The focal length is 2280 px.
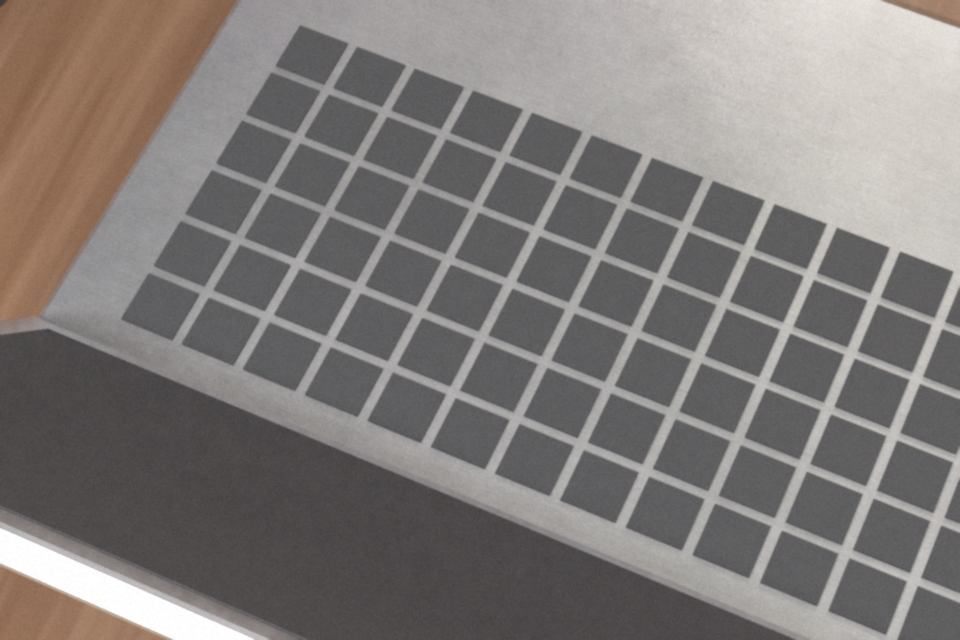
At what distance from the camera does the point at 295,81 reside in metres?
0.674

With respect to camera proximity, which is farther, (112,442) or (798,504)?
(798,504)

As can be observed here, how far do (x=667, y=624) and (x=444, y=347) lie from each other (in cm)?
11.9

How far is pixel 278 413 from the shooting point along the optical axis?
2.036 feet

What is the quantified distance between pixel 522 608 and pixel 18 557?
0.126 m

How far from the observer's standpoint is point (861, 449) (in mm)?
616

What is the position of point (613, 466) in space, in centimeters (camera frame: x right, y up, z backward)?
(3.6, -3.9, -61.2)

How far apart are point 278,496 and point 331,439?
86 mm

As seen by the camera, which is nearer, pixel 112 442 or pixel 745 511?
pixel 112 442

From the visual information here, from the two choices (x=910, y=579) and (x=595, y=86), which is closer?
(x=910, y=579)

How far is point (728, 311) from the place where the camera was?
0.636 metres

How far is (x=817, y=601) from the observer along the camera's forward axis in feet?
1.948

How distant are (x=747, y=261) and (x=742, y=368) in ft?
0.115

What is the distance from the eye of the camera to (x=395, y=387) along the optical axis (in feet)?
2.046

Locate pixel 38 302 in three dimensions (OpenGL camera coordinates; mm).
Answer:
(-126, 5, -651)

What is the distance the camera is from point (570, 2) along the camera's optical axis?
0.690 metres

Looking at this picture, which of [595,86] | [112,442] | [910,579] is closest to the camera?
[112,442]

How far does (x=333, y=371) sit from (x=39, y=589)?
0.322ft

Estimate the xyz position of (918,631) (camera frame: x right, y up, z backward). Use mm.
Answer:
(113, -81, -590)

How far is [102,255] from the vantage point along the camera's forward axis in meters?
0.645

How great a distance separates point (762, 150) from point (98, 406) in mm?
218

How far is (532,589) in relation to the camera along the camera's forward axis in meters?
0.532

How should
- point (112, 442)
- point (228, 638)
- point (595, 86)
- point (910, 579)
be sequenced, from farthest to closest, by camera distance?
1. point (595, 86)
2. point (910, 579)
3. point (112, 442)
4. point (228, 638)
